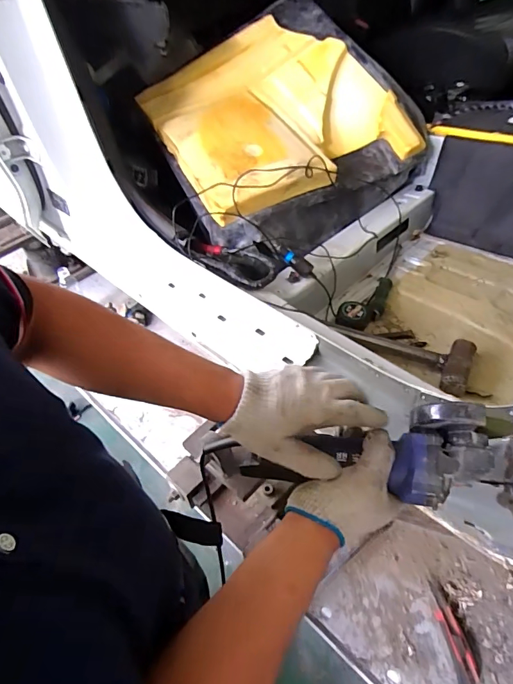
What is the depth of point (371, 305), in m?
0.869
